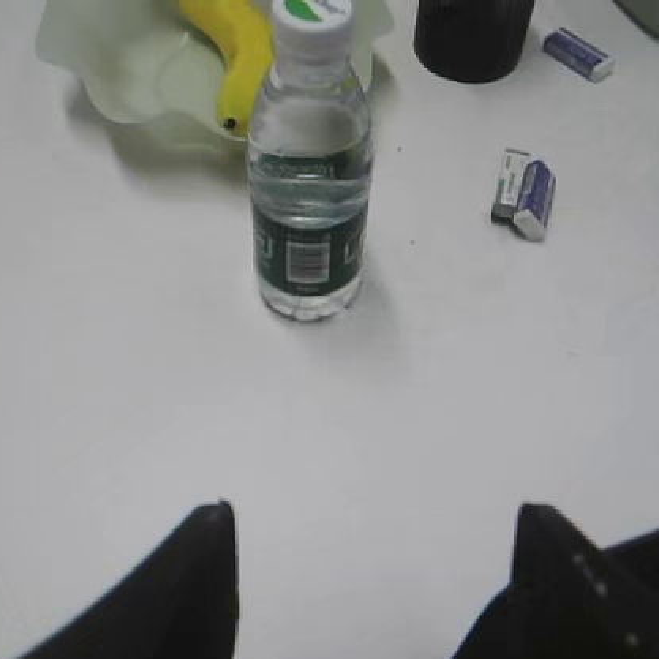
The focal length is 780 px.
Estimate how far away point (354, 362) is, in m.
0.411
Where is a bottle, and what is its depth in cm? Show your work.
Location: (308, 166)
Endpoints: (248, 161), (372, 161)
Span in the image = 372 - 248 = 124 px
Real span ≈ 5.4 cm
Depth = focal length · real span / span in the image = 780 · 5.4 / 124 = 34.0 cm
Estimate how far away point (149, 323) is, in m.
0.418
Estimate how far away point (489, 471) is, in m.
0.380
